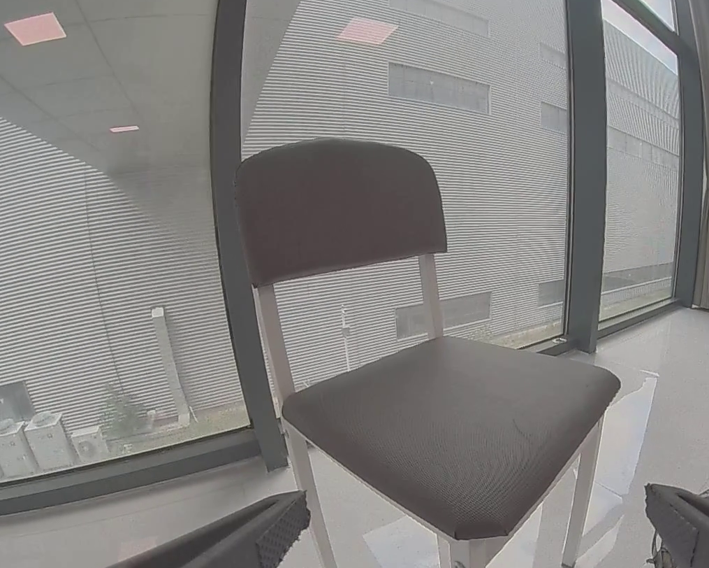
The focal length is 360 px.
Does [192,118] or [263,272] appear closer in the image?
[263,272]

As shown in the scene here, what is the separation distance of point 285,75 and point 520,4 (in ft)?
3.60

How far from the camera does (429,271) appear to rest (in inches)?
28.60

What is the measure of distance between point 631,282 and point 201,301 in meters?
2.24

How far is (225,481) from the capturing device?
3.140ft

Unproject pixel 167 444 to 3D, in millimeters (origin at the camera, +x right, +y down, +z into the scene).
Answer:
(-575, 450, 1004)

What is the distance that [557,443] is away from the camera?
316 mm

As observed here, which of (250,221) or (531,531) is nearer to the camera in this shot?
(250,221)

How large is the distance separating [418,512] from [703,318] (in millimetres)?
2707

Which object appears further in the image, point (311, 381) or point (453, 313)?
point (453, 313)

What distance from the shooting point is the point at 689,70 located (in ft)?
5.60

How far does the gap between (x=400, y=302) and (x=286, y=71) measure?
2.669 ft

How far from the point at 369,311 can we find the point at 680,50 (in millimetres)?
2980

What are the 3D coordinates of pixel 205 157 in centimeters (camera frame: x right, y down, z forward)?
(-39.3, -32.0, 92.5)

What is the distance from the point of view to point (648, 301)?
191.3cm

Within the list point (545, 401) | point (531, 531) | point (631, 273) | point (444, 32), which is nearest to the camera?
point (545, 401)

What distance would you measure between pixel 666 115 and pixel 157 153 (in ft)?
9.25

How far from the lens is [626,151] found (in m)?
1.60

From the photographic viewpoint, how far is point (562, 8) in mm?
1341

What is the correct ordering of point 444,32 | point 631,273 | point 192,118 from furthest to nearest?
point 631,273 → point 444,32 → point 192,118

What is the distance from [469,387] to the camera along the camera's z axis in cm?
46.7

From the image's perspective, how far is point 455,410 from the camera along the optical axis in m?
0.41

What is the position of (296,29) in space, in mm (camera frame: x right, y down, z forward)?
(-212, -752, 998)
